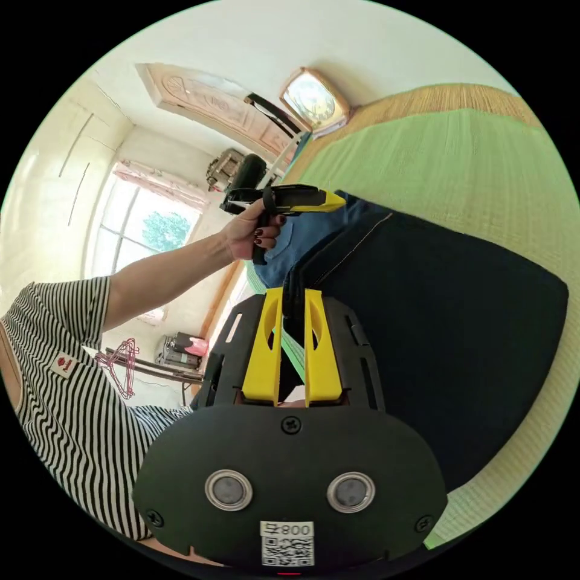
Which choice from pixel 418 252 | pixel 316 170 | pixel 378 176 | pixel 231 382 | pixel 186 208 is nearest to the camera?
pixel 231 382

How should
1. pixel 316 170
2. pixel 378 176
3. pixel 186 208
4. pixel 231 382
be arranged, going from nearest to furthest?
1. pixel 231 382
2. pixel 378 176
3. pixel 316 170
4. pixel 186 208

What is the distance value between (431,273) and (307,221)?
0.33 m

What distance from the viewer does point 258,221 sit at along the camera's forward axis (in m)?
0.24

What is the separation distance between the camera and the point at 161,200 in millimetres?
2161

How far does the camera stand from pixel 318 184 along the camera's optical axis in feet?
1.68

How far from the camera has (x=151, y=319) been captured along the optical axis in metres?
2.78

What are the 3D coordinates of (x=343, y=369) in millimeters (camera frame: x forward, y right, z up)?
(67, 22, -32)

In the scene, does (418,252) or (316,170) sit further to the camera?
(316,170)

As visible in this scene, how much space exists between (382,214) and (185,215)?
328.3 cm

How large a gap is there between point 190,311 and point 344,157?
12.026 feet

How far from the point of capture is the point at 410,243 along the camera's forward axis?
20.1cm

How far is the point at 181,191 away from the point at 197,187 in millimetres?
279

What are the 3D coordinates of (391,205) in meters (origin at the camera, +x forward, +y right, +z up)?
(0.256, 0.181, 0.163)

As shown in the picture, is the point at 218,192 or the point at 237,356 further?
the point at 218,192

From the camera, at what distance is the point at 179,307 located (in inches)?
119.02

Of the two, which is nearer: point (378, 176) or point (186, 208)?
point (378, 176)

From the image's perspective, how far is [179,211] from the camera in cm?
239.4

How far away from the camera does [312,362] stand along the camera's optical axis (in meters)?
0.07

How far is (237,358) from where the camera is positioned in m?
0.07

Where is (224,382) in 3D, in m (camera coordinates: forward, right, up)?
(0.061, -0.028, -0.036)

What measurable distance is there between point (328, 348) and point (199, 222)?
130.15 inches
